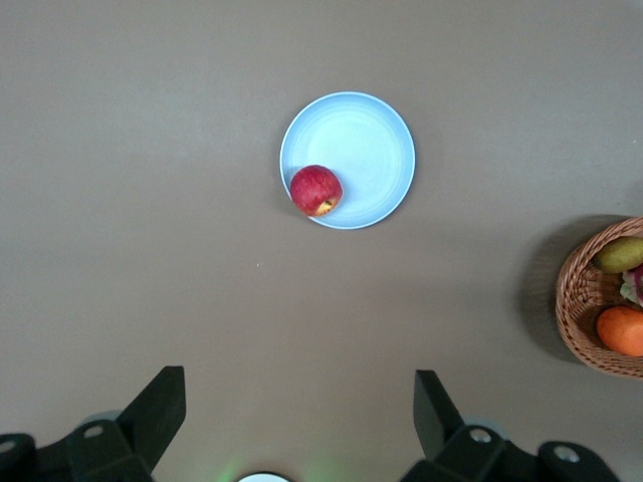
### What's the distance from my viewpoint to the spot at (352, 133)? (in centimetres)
58.6 centimetres

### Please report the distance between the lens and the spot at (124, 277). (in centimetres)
64.9 centimetres

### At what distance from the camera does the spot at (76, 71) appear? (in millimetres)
590 millimetres

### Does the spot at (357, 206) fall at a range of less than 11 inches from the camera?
no

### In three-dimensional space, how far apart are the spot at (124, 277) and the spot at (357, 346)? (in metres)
0.408 metres

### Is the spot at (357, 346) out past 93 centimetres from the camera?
no

